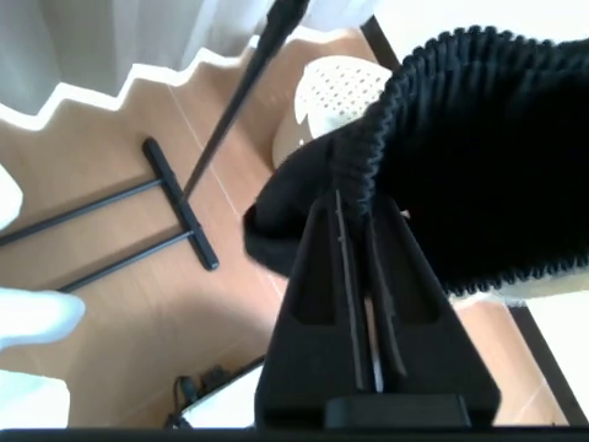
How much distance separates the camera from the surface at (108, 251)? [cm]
Depth: 104.2 cm.
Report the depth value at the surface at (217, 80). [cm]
About 126.6 cm.
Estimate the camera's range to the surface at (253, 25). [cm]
It's roughly 105.2 cm from the lens.
